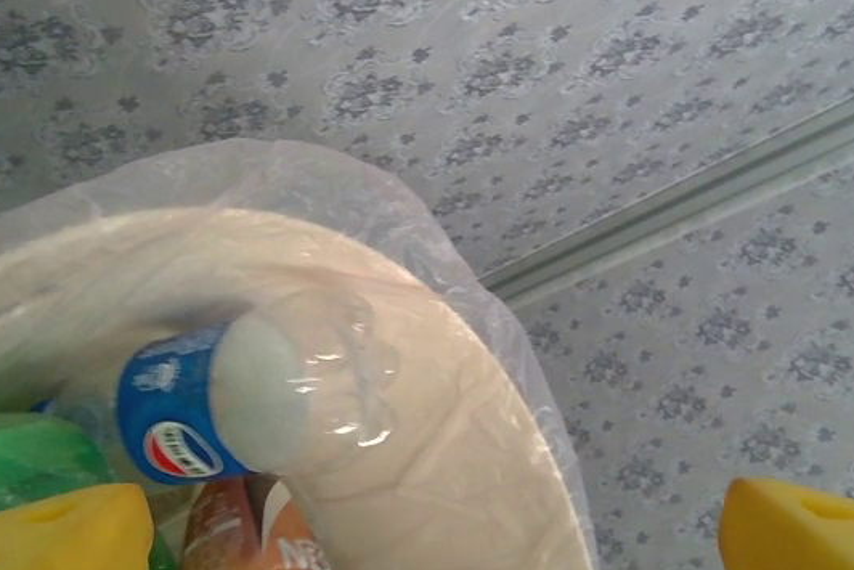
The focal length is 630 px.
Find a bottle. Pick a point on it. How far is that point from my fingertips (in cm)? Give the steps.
Where the fingertips would meet: pixel (432, 517), depth ≈ 9.3 cm
Bottle: pixel (267, 390), depth ≈ 22.0 cm
Forward = object depth - fingertip depth = 22.0 - 9.3 = 12.7 cm
Right of the fingertips ≈ -5.6 cm
Down from the fingertips ≈ 0.4 cm
Total distance = √(forward² + right² + down²) = √(12.7² + (-5.6)² + 0.4²) = 13.9 cm
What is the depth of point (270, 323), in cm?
23.6
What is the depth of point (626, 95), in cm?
46.7
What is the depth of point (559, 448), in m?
0.268
